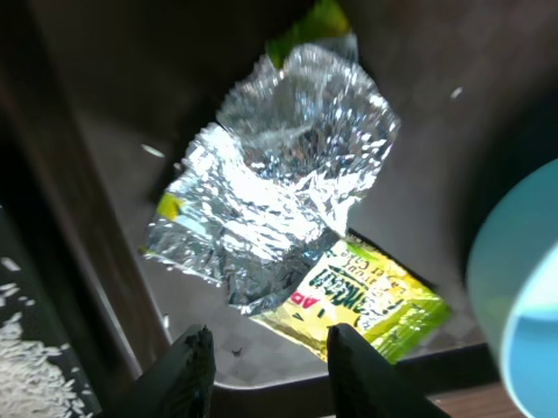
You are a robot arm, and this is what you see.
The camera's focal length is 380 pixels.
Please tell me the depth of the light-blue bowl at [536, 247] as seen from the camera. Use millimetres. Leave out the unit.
118

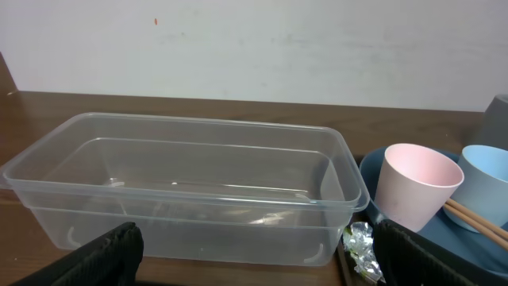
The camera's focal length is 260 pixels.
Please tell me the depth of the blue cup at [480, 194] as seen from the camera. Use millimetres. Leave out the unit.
272

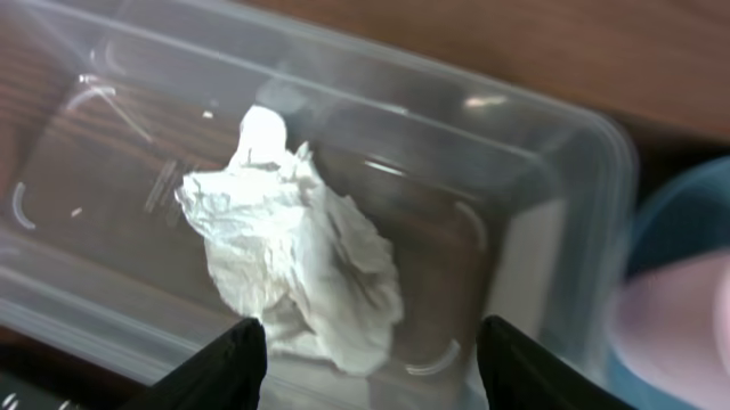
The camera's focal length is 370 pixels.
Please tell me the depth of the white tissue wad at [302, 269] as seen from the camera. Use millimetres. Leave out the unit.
180

